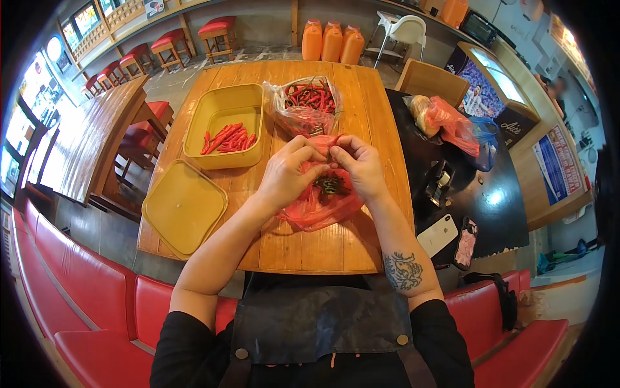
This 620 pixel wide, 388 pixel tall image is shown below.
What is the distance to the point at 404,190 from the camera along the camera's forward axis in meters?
0.39

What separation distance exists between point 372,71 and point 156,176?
68.8cm

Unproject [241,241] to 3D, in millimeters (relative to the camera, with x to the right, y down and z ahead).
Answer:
(-97, 69, 277)

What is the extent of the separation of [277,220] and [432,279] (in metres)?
0.30

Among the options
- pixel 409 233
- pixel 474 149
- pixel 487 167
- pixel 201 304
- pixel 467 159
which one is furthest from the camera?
pixel 467 159

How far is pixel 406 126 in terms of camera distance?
58.7cm

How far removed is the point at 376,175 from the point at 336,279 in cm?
37.8

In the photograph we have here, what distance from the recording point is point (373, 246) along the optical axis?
1.135 ft

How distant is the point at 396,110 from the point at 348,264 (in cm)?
54.2

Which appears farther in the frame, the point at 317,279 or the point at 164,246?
the point at 317,279

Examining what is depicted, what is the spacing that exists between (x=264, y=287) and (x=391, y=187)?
0.39 m

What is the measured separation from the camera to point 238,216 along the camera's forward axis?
10.94 inches

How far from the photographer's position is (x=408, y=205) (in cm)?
37.6

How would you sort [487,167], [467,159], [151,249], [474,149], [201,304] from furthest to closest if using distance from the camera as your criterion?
1. [467,159]
2. [487,167]
3. [474,149]
4. [151,249]
5. [201,304]

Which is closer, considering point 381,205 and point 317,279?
point 381,205

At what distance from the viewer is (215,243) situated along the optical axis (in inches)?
10.20

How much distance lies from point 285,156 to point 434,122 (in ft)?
1.57

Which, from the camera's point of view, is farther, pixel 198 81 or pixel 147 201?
pixel 198 81

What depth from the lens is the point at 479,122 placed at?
1.297 feet

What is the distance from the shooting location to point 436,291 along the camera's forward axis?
265 mm

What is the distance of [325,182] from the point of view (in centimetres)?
37.2

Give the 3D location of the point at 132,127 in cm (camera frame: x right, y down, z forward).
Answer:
(-100.7, -38.6, 76.4)

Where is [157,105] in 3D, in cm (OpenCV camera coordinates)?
(-86.9, -51.3, 82.3)
